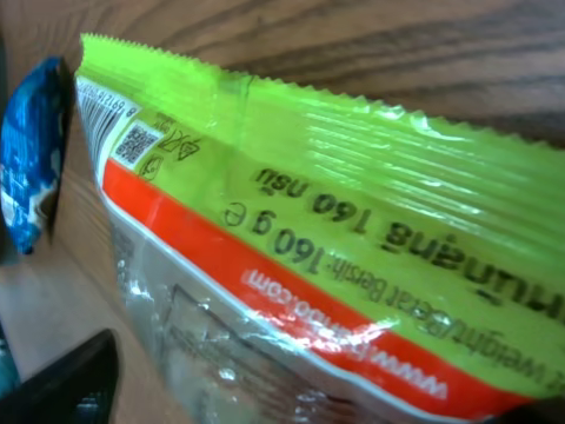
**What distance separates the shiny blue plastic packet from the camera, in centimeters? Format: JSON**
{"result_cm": 30.3}

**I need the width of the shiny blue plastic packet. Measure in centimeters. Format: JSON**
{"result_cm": 4.9}

